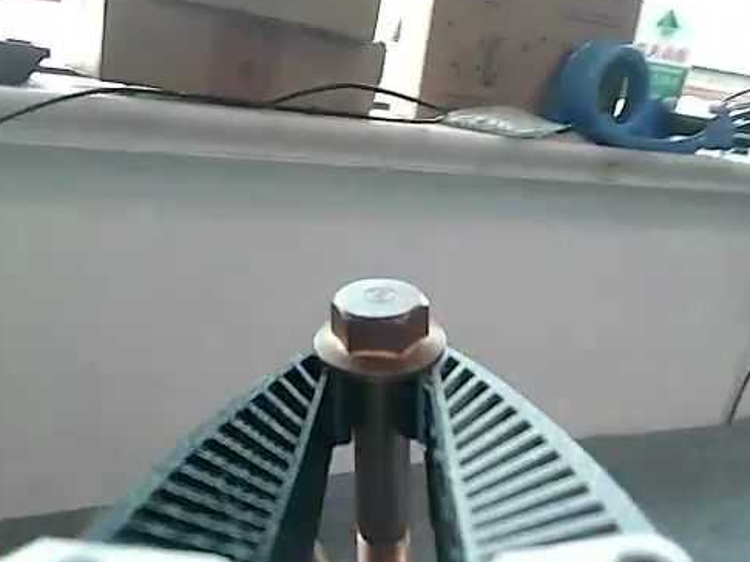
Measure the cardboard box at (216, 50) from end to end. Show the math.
Actual span ≈ 16.3 cm
Edges: (104, 33), (379, 76)
Span in the image = √((379 - 104)² + (76 - 33)²) = 278 px
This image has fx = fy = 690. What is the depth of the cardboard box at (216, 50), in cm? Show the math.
Distance = focal length × actual span / span in the image = 690 × 16.3 / 278 = 40.5 cm
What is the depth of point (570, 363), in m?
0.59
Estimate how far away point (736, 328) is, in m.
0.66
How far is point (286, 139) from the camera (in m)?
0.41
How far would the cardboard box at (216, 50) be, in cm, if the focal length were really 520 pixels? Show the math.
Distance = focal length × actual span / span in the image = 520 × 16.3 / 278 = 30.5 cm
